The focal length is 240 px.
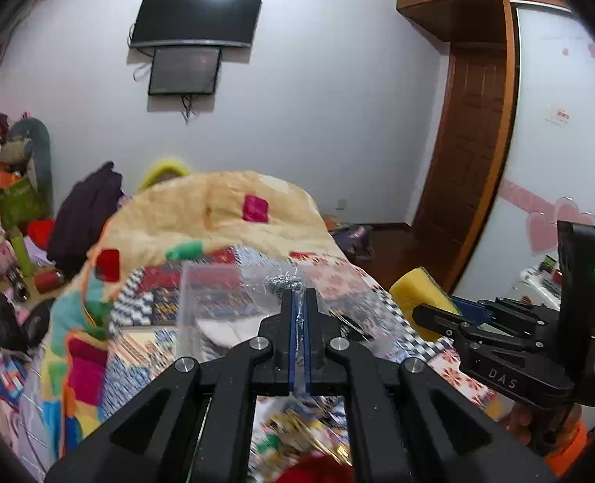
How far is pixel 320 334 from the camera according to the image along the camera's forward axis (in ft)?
0.289

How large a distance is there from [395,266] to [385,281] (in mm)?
272

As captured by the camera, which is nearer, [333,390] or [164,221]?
[333,390]

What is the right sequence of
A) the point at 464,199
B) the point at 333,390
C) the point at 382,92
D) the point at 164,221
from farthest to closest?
the point at 464,199
the point at 382,92
the point at 164,221
the point at 333,390

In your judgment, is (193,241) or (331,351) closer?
(331,351)

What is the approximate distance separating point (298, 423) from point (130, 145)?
154.7cm

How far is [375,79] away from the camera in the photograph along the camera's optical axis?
4.709ft

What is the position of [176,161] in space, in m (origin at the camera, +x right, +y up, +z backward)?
(-0.740, 0.484, -1.275)

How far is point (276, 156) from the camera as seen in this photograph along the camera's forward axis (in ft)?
4.945

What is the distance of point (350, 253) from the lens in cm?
156.4

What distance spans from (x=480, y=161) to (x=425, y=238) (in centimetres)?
92.1

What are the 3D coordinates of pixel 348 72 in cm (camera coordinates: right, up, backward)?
(35.1, 117.8, -134.6)

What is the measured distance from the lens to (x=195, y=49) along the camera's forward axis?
90.5cm

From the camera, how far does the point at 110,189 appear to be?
0.633 metres

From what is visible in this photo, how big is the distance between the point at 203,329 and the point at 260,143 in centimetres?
136.5

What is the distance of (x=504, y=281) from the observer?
0.875 m

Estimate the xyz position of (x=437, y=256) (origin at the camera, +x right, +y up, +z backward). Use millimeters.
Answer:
(1278, -147, -1927)

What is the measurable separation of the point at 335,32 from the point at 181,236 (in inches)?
63.53

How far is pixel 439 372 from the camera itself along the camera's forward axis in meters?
0.284

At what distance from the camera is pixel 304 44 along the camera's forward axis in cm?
115.3

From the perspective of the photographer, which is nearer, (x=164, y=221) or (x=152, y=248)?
(x=152, y=248)

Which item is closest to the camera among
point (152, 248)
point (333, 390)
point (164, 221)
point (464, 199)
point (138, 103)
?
point (333, 390)

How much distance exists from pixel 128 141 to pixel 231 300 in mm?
1355
